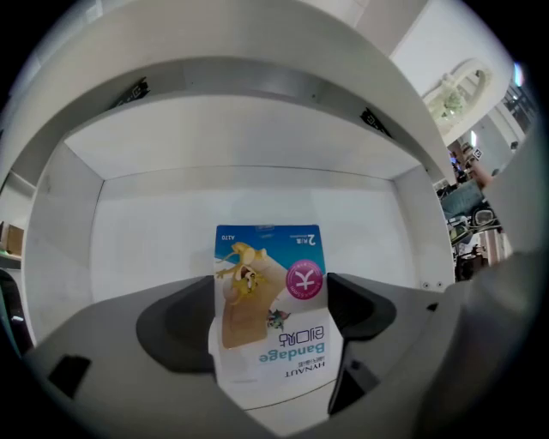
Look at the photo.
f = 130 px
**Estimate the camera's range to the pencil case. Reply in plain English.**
This photo doesn't show any pencil case.

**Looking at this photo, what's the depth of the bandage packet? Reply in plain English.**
The z-distance from the camera to the bandage packet is 72 millimetres.

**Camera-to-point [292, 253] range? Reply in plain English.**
The distance between the lens and point [292, 253] is 85 millimetres.

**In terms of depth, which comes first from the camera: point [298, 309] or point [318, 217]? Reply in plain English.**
When point [298, 309] and point [318, 217] are compared by distance to the camera, the closer is point [298, 309].

